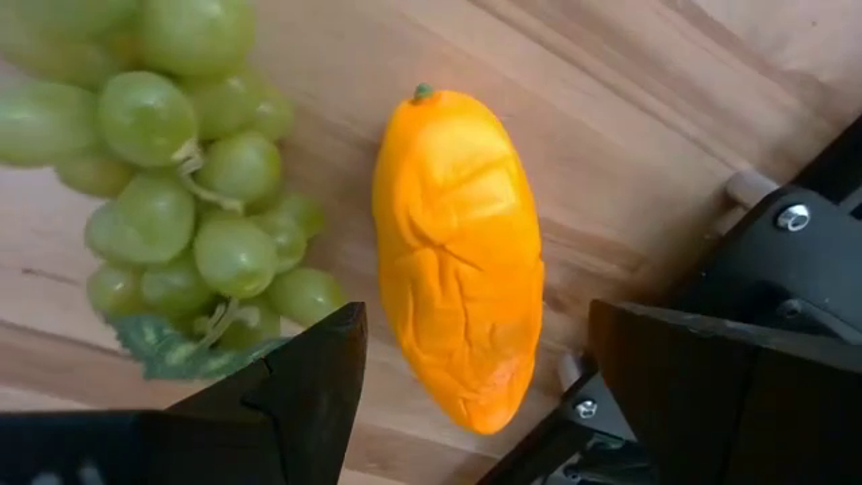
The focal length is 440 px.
**Question:** To remove the green grapes at (190, 177) from the shot by discarding one half, left or right, which half goes?
**Answer:** Left.

**Question:** If you widened the canvas to add room next to the orange toy mango at (458, 256) on the side away from the green grapes at (190, 177), which edge would you extend, right or left?
**Answer:** Right.

